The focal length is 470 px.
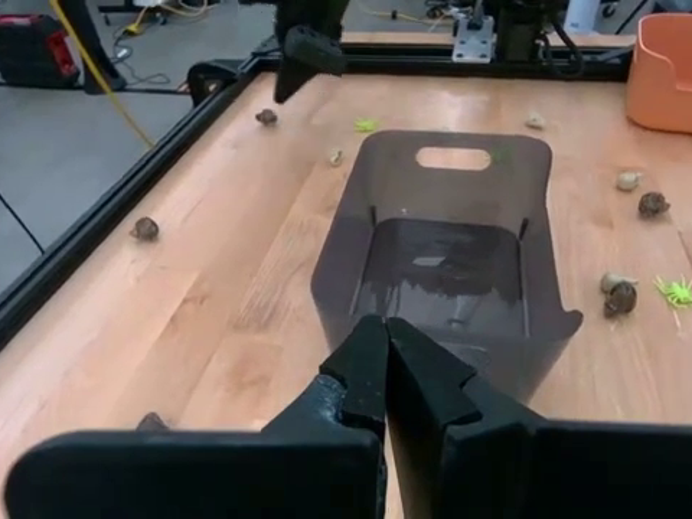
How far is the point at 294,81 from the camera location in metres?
0.503

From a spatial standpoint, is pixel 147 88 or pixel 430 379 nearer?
pixel 430 379

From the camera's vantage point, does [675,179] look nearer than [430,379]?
No

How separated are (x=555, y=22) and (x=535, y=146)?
0.360 m

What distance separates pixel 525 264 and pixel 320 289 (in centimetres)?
18.0

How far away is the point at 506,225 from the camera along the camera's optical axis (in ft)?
1.304

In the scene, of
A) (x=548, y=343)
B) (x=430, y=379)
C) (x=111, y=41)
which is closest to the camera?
(x=430, y=379)

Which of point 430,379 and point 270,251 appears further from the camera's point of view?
point 270,251

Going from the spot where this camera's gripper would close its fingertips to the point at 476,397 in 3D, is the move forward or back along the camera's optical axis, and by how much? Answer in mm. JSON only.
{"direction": "back", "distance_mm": 42}

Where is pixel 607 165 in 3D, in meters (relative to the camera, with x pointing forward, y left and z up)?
(0.467, -0.259, 0.093)

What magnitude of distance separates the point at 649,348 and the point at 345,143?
35.8 cm

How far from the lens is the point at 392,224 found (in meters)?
0.415

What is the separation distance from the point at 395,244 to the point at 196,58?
3457 millimetres

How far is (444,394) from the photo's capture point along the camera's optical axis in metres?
0.068

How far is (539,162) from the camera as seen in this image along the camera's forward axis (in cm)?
34.8

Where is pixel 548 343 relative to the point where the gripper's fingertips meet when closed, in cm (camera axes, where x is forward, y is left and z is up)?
(11.2, -8.8, -2.0)

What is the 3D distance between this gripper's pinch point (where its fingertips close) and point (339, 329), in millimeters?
140

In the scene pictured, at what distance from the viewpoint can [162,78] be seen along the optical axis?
3156 mm

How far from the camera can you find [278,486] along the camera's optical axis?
36 millimetres

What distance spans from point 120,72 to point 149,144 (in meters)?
1.239

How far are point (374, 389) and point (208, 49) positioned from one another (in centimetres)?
386.0

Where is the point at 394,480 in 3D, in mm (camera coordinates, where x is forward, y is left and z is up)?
(254, -26, -121)

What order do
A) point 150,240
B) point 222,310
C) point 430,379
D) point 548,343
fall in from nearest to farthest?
point 430,379
point 548,343
point 222,310
point 150,240

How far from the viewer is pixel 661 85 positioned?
0.478 meters

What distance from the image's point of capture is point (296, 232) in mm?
420

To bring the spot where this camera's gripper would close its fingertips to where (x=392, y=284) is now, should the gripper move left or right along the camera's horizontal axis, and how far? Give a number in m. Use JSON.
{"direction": "right", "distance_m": 0.029}

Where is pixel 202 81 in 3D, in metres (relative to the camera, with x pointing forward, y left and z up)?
(0.663, 0.205, 0.254)
